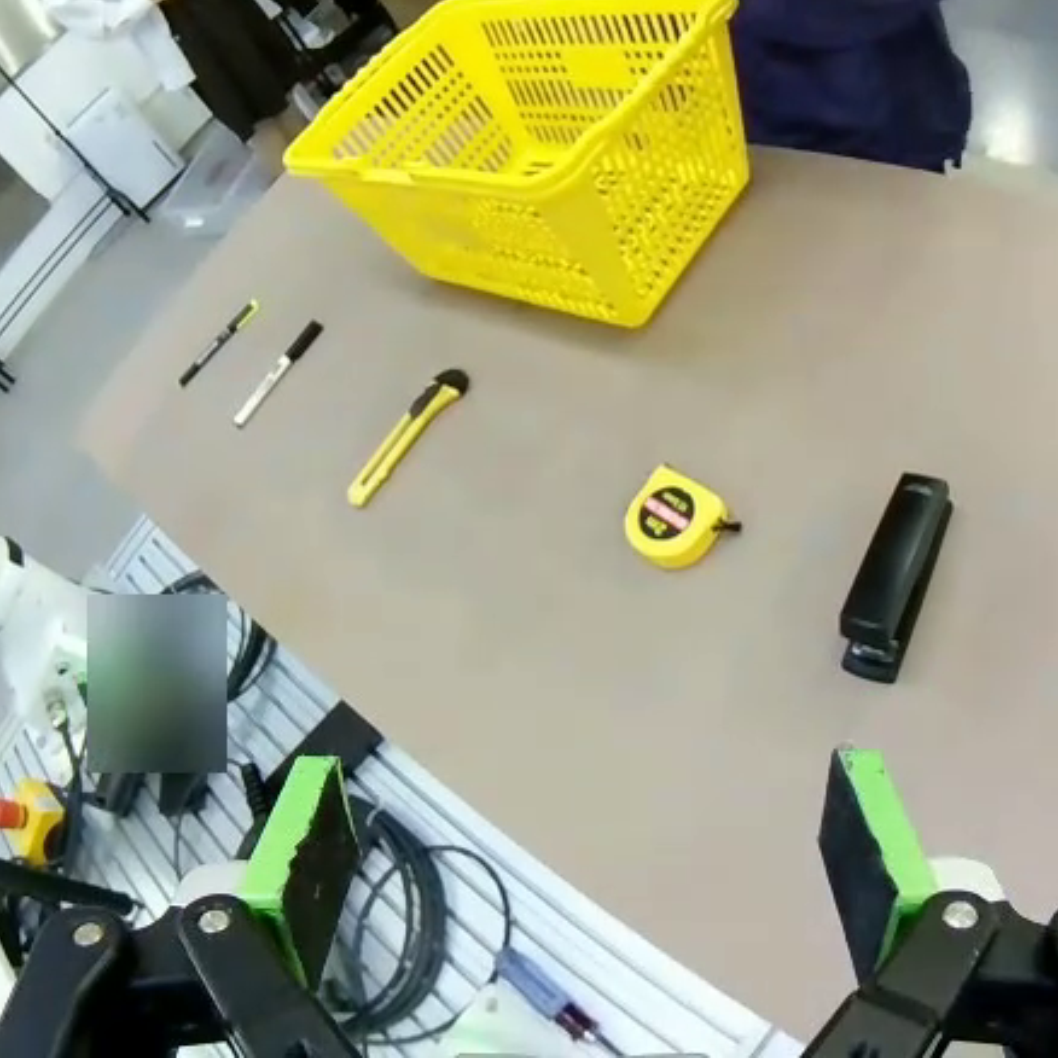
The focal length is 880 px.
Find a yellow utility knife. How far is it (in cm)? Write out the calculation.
Pixel: (448, 387)
Edge pixels: (349, 498), (463, 370)
Apparent span = sqrt((463 - 349)**2 + (498 - 370)**2) = 171 px
True span ~ 14.4 cm
Distance from the camera = focal length * true span / apparent span = 880 * 14.4 / 171 = 74.1 cm
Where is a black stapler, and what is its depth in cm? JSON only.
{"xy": [890, 588], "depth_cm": 44.4}
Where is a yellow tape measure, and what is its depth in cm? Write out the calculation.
Pixel: (679, 515)
Edge pixels: (652, 559), (706, 488)
Apparent span = sqrt((706 - 652)**2 + (559 - 488)**2) = 89 px
True span ~ 5.8 cm
Distance from the camera = focal length * true span / apparent span = 880 * 5.8 / 89 = 57.3 cm
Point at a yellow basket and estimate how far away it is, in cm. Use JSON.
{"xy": [503, 146], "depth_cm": 85.8}
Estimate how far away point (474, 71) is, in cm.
79.9
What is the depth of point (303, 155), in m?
0.71
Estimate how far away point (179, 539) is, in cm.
80.3
